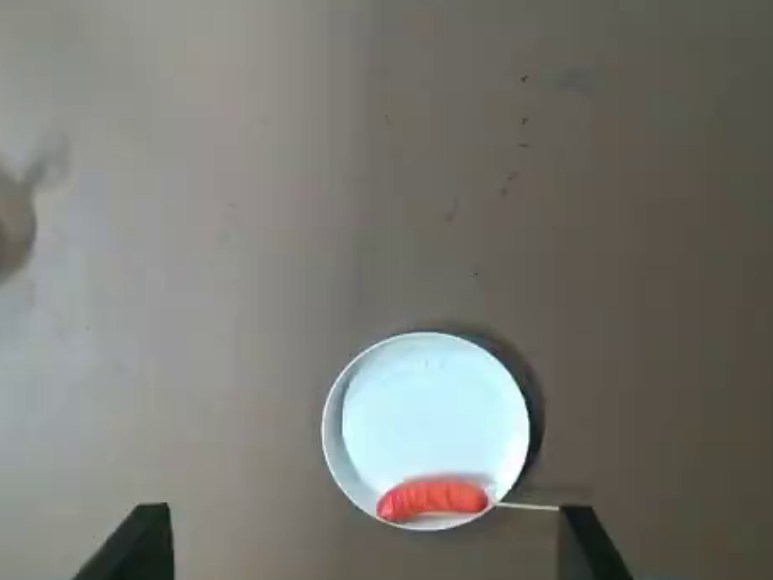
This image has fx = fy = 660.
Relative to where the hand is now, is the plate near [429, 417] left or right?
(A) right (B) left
(A)
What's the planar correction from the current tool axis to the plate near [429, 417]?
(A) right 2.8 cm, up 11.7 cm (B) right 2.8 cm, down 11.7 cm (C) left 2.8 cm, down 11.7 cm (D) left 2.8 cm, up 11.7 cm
(B)
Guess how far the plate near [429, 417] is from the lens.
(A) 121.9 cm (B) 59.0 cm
(B)
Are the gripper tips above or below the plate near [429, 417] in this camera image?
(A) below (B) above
(A)
